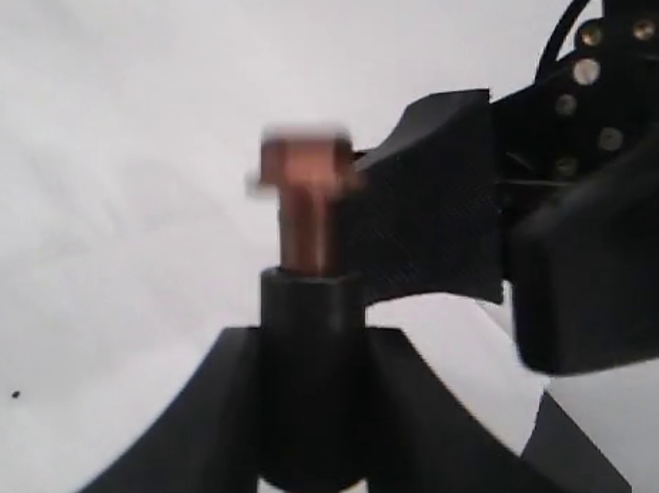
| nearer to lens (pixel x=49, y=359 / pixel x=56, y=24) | pixel x=49, y=359 |
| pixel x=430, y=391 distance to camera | 9 centimeters |
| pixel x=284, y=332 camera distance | 11 centimeters |
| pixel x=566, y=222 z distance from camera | 11 centimeters |
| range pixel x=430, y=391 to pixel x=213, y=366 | 3 centimeters |
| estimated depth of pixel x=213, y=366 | 10 centimeters |
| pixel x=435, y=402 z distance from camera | 9 centimeters |
